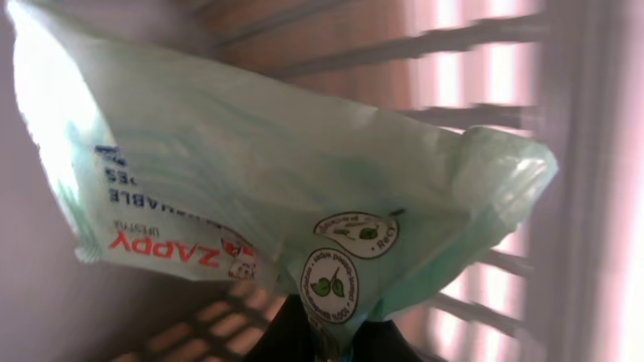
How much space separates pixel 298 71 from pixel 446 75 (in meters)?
0.096

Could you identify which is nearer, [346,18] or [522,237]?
[522,237]

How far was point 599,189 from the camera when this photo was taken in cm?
12.7

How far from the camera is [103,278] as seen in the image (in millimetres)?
212

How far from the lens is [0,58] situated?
16.8 cm

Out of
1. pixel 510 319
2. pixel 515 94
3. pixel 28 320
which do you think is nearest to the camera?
pixel 515 94

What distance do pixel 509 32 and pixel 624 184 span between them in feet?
0.242

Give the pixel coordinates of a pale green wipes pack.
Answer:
(252,181)

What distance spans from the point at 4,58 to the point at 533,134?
260mm

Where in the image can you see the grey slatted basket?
(572, 91)

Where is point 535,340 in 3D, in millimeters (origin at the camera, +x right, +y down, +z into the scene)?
(102, 76, 156)

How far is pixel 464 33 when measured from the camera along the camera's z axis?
14.1cm

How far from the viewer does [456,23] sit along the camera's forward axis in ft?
0.466

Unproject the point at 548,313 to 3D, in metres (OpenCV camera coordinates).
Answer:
(0.104, 0.061, 0.150)

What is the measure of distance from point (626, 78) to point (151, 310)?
29.1 cm

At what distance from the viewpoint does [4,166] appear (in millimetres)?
172

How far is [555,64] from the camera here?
0.405 feet

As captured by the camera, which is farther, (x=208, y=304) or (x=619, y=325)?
(x=208, y=304)

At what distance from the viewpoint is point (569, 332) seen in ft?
0.481
